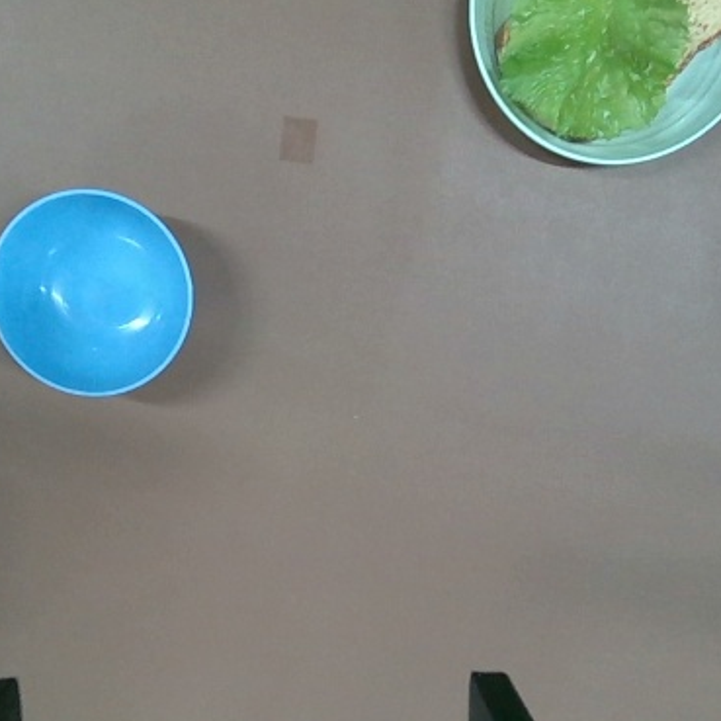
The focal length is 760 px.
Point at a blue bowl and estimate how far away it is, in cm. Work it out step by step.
Position in the image: (88, 276)
Opposite edges: (90, 190), (90, 395)
Size in the image = 395 - 190 = 205 px
True size ≈ 13.6 cm
Distance from the camera = focal length * true size / size in the image = 760 * 13.6 / 205 = 50.4 cm
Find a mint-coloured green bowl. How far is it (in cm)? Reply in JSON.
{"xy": [710, 86], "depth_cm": 50.4}
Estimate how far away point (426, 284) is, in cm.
54.6
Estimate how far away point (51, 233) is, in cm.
51.3
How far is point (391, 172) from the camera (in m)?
0.531
